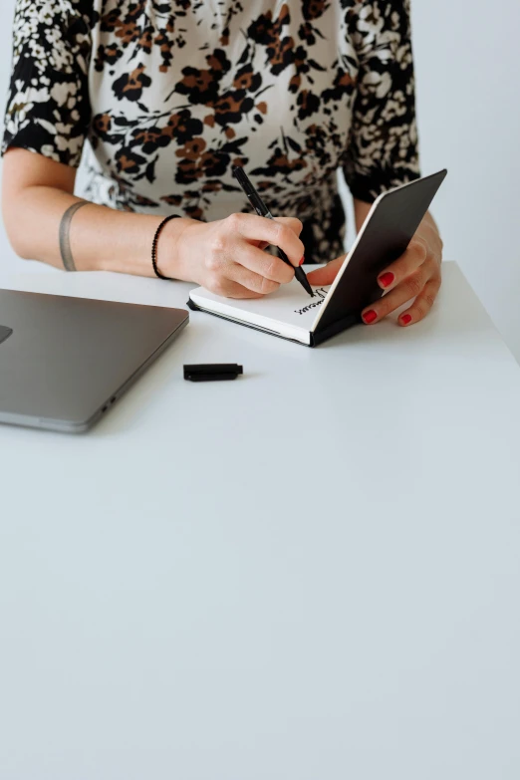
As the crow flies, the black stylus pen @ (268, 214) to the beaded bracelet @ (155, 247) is 12 centimetres.
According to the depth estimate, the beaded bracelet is 102 centimetres from the camera.
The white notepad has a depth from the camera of 87 centimetres.
